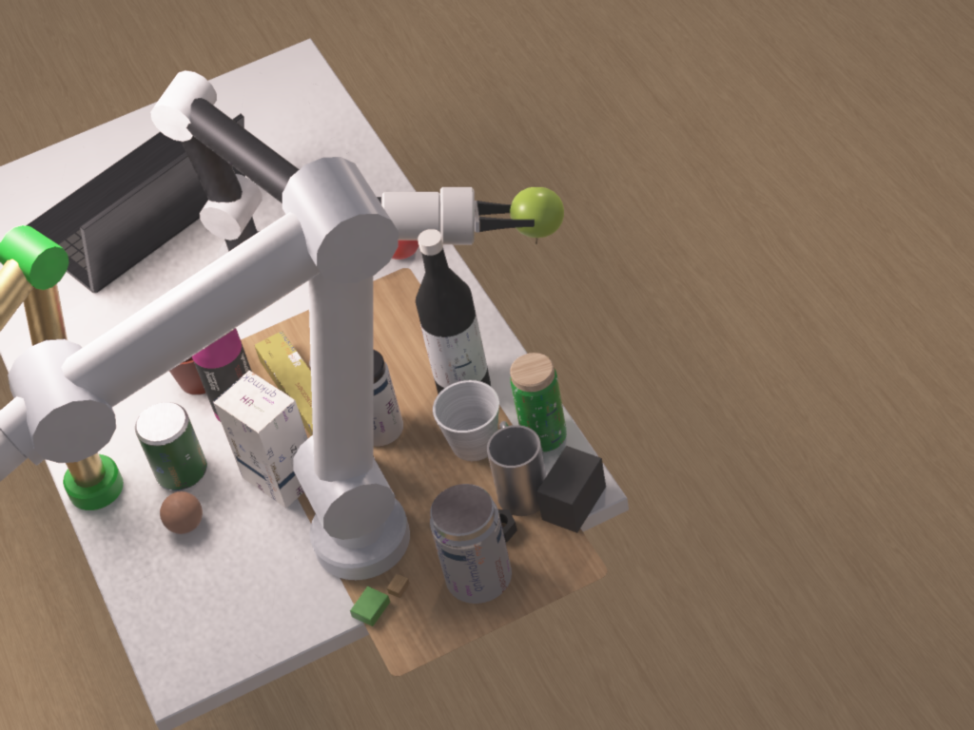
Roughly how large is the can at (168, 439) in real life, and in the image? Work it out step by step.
Real span ≈ 12.5 cm
Edge pixels: (154, 404), (187, 487)
Span in the image = √((187 − 154)² + (487 − 404)²) = 89 px
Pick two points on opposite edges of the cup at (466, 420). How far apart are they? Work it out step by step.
Real span ≈ 10.8 cm
Edge pixels: (466, 380), (466, 460)
Span in the image = 460 − 380 = 80 px
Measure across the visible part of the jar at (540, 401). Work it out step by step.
Real span ≈ 6.0 cm
Edge pixels: (516, 406), (560, 397)
Span in the image = √((560 − 516)² + (406 − 397)²) = 45 px
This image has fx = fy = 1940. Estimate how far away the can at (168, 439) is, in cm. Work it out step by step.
Depth = focal length × real span ÷ span in the image = 1940 × 12.5 ÷ 89 = 272.5 cm
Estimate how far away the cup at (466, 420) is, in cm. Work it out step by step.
Depth = focal length × real span ÷ span in the image = 1940 × 10.8 ÷ 80 = 261.9 cm
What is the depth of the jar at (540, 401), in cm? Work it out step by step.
Depth = focal length × real span ÷ span in the image = 1940 × 6.0 ÷ 45 = 258.7 cm
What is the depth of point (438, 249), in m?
2.493
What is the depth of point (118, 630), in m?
2.530
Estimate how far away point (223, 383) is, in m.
2.660
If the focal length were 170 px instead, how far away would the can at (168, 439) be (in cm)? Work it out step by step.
Depth = focal length × real span ÷ span in the image = 170 × 12.5 ÷ 89 = 23.9 cm
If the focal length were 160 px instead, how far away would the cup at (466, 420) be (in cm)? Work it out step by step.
Depth = focal length × real span ÷ span in the image = 160 × 10.8 ÷ 80 = 21.6 cm
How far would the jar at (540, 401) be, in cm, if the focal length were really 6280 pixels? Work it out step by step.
Depth = focal length × real span ÷ span in the image = 6280 × 6.0 ÷ 45 = 837.3 cm
